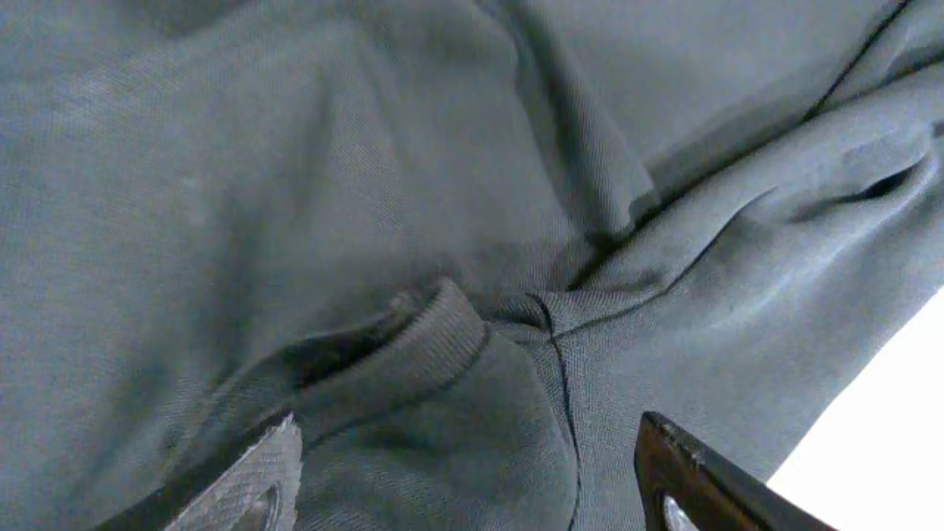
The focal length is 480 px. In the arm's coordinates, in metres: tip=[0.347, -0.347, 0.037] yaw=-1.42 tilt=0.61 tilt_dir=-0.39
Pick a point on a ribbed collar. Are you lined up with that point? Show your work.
Ribbed collar: at (434, 347)
Going straight down, the gripper lands at: (420, 395)
Offset right in the picture ≈ 0.002 m
Offset up in the picture ≈ 0.014 m
Picture right, in the arm's axes = (cos(yaw), sin(yaw)) = (cos(-1.42), sin(-1.42)) = (0.150, -0.989)
Picture up, in the arm's axes = (-sin(yaw), cos(yaw)) = (0.989, 0.150)
Move = offset right × picture right + offset up × picture up = 0.002 × (0.150, -0.989) + 0.014 × (0.989, 0.150) = (0.014, 0.000) m
Goal = tip + move = (0.347, -0.347) + (0.014, 0.000) = (0.361, -0.347) m
Length of the move = √(0.014² + 0.000²) = 0.014 m
Lined up (within 0.02 m)? 0.014 < 0.02, so yes
